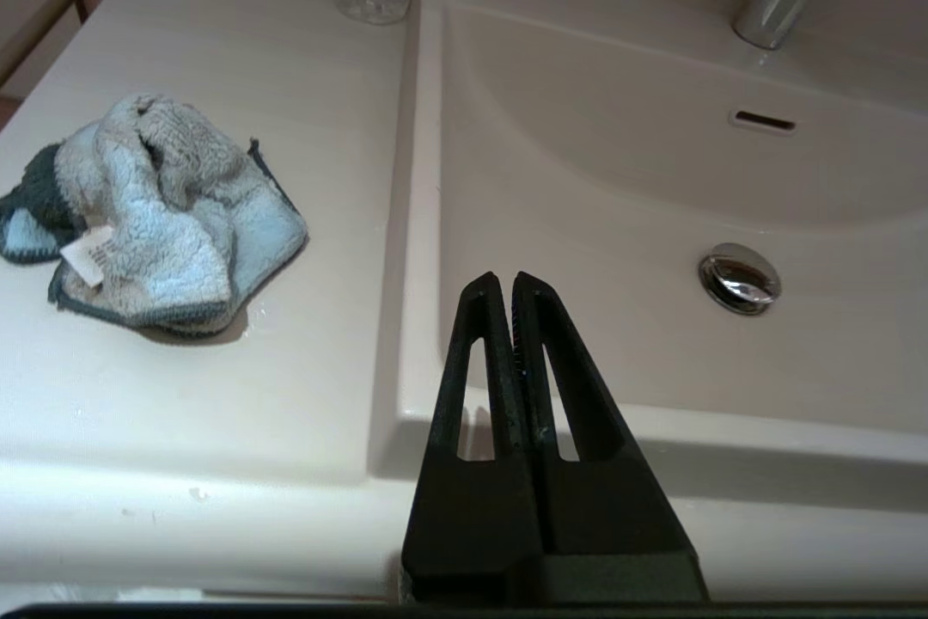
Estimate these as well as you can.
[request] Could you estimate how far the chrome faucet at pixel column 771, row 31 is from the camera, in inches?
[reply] 19.1 in
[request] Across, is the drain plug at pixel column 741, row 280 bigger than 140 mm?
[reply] no
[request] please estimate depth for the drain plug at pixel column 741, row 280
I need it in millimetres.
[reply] 457 mm
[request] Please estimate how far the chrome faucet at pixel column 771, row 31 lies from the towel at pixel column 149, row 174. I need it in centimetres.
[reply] 51.1 cm
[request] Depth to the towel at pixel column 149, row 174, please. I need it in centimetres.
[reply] 24.0 cm
